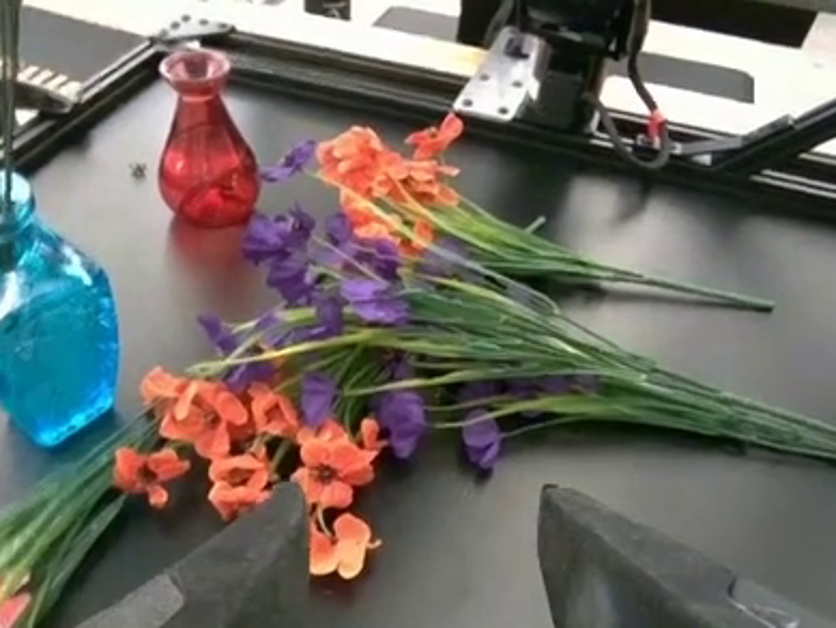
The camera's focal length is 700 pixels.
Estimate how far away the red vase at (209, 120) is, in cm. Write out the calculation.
Real size: about 11.2 cm
Edges: (209, 50), (209, 229)
Size in the image = 229 - 50 = 179 px
Depth = focal length * real size / size in the image = 700 * 11.2 / 179 = 43.8 cm
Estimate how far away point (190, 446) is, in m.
0.353
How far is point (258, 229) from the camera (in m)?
0.362
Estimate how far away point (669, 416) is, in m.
0.375
